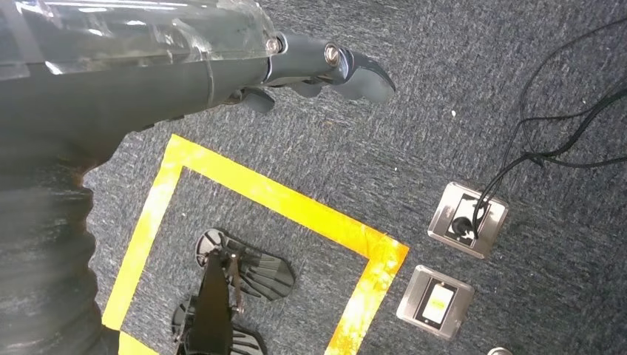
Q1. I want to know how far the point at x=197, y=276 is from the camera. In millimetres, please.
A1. Somewhere near 738 mm.

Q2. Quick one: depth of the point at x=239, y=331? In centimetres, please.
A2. Estimated at 69.9 cm.

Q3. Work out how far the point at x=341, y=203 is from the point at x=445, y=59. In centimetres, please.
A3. approx 35.0 cm

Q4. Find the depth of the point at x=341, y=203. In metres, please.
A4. That's 0.659 m.

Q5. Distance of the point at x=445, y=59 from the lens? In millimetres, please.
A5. That's 617 mm.

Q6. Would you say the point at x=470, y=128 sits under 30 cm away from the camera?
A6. no

